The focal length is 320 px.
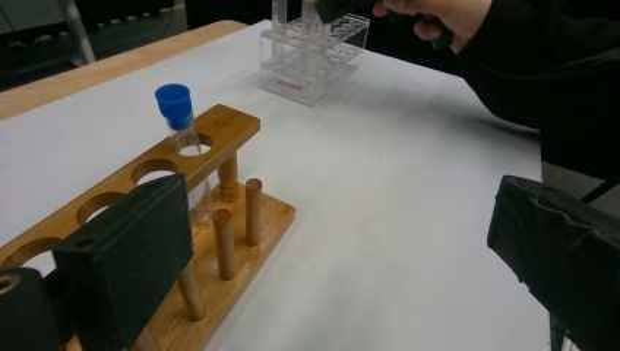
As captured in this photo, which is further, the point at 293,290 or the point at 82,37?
the point at 82,37

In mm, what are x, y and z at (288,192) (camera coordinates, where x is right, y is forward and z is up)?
(-19, 285, -15)

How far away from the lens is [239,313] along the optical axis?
0.658ft

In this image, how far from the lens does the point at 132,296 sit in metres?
0.064

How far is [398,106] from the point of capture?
1.387 ft

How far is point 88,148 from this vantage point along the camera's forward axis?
297mm

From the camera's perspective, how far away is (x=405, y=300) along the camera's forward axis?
220mm

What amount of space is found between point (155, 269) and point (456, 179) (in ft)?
1.031

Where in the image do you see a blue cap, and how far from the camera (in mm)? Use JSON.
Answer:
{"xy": [176, 110], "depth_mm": 153}

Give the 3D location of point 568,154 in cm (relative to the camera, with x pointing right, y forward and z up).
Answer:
(99.7, 121.6, 8.4)

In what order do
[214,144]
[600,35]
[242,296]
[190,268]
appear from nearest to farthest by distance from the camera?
1. [190,268]
2. [214,144]
3. [242,296]
4. [600,35]

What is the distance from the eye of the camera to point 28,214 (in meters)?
0.237

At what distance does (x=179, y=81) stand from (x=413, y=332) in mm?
384

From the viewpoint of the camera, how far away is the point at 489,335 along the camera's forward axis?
0.208 m

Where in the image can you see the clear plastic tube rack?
(312, 54)

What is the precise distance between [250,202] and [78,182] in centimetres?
17.6

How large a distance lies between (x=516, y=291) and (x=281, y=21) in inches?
13.76

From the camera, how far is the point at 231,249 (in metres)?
0.179

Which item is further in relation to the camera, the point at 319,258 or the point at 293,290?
the point at 319,258
